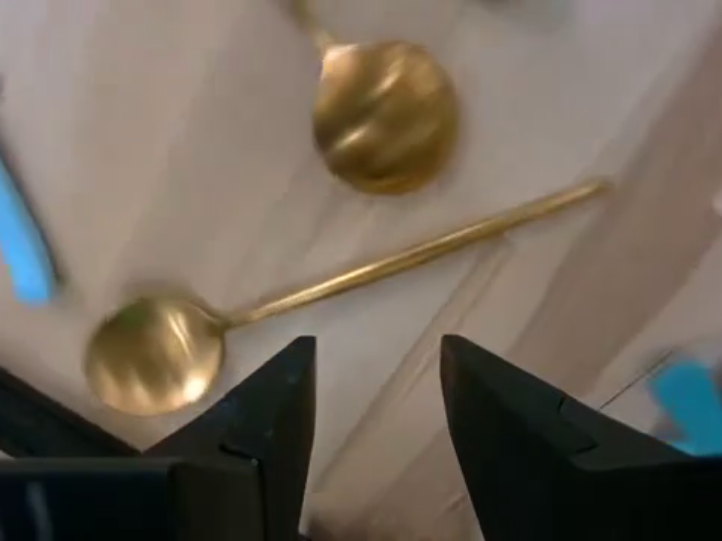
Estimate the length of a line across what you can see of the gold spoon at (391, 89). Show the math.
Actual size ≈ 4.5 cm
Edge pixels: (314, 102), (448, 80)
Size in the image = √((448 - 314)² + (102 - 80)²) = 136 px
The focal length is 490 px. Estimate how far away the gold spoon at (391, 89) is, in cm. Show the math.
Distance from the camera = focal length × actual size / size in the image = 490 × 4.5 / 136 = 16.2 cm
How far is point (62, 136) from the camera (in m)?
0.18
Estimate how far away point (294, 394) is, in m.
0.08
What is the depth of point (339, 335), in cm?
19.0
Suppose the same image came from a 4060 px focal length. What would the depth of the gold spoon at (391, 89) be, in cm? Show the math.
Distance from the camera = focal length × actual size / size in the image = 4060 × 4.5 / 136 = 134.3 cm
